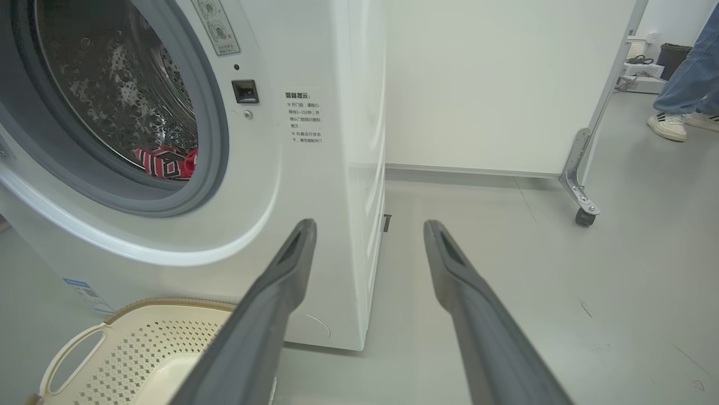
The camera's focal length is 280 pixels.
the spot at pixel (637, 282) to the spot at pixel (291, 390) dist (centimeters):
75.9
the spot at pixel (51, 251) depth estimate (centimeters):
43.5
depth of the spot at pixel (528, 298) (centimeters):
57.4
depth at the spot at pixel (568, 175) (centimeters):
83.2
